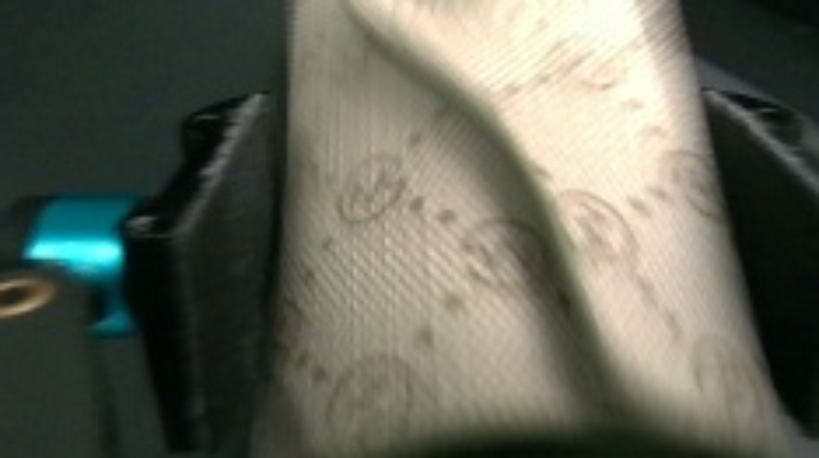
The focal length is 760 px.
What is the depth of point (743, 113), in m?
0.093
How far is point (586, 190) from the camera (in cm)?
7.9
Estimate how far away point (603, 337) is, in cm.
7.3
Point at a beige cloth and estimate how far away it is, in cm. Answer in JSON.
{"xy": [519, 410], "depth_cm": 7.1}
